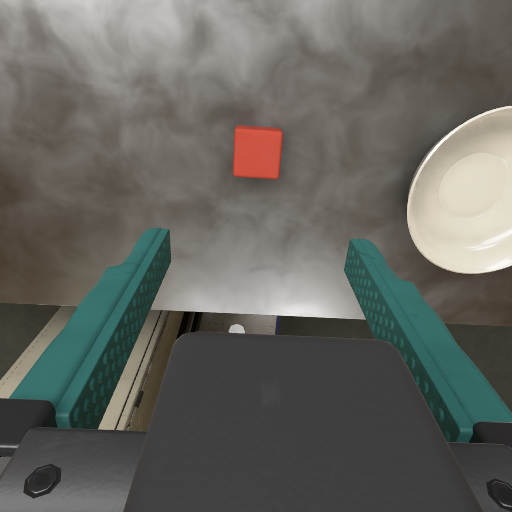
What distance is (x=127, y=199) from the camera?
16.99 inches

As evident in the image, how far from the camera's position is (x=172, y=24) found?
354mm

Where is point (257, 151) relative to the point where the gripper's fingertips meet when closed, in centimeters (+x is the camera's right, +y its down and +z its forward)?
(0.0, -10.5, 21.0)

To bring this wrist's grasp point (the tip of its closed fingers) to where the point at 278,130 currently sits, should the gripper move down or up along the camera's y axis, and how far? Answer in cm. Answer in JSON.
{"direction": "up", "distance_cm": 12.5}

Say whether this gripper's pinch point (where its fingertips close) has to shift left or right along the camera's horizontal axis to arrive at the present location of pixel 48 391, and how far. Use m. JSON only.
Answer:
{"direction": "left", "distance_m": 0.046}

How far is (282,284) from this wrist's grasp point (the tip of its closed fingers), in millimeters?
320

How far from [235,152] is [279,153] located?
4.6 cm

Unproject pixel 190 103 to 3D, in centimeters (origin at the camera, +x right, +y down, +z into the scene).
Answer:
(-6.9, -16.0, 38.5)

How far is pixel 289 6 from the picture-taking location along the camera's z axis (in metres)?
0.348

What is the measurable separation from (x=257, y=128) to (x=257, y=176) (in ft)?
0.159

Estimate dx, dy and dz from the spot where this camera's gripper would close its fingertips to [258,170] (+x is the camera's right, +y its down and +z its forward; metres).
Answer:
(0.001, -0.088, 0.218)

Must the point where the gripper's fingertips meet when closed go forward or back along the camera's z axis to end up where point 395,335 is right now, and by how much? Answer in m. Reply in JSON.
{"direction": "back", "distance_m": 0.057}

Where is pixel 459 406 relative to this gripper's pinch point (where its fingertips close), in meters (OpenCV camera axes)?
(0.044, 0.037, -0.086)

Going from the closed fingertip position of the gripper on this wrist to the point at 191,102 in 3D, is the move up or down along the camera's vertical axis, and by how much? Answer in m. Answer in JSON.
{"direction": "up", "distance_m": 0.158}

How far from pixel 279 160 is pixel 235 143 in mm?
49

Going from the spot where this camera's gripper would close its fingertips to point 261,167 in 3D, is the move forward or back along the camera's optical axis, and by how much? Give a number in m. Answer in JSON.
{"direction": "forward", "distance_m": 0.217}

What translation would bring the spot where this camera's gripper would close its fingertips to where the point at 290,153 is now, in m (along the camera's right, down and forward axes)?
(0.037, -0.112, 0.240)

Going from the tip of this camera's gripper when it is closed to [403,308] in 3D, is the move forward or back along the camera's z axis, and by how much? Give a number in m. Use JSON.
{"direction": "back", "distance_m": 0.053}

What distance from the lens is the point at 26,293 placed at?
489mm

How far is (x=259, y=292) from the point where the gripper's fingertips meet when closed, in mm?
325
